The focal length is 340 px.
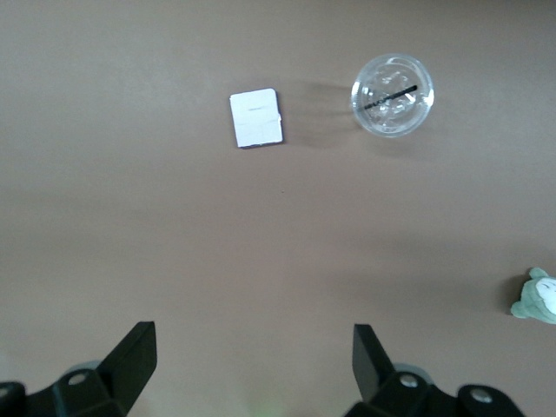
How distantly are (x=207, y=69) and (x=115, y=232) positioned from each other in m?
0.329

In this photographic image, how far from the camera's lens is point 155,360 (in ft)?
0.521

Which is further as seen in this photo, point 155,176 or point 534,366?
point 534,366

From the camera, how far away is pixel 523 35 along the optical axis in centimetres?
51.4

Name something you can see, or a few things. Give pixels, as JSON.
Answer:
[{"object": "clear plastic cup", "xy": [393, 94]}]

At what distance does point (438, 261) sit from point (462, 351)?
0.622ft

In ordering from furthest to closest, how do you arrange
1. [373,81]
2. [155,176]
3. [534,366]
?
1. [534,366]
2. [155,176]
3. [373,81]

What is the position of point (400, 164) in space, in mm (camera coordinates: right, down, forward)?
(201, -76, 562)

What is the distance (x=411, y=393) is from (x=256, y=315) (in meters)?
0.555

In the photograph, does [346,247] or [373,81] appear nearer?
[373,81]

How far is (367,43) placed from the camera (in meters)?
0.526

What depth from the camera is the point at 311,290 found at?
0.613m

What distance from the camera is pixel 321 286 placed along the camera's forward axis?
61.0 cm

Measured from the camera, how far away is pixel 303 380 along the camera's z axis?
652 millimetres

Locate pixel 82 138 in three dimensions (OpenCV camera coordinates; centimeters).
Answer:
(-34.0, -12.2, 57.3)

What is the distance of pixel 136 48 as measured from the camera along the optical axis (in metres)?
0.541

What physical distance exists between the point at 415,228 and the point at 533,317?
25.7 cm

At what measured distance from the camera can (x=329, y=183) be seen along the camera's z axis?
0.573m
